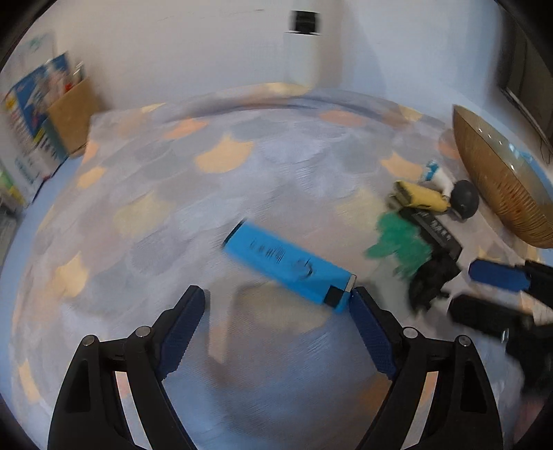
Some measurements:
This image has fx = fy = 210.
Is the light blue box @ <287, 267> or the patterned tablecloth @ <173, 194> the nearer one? In the depth comparison of the light blue box @ <287, 267> and the patterned tablecloth @ <173, 194>, the closer one is the light blue box.
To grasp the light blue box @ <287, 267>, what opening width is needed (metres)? The span of the light blue box @ <287, 267> from edge to edge is 0.024 metres.
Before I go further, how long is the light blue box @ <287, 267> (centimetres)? The real-world length of the light blue box @ <287, 267> comes to approximately 8.1 centimetres.
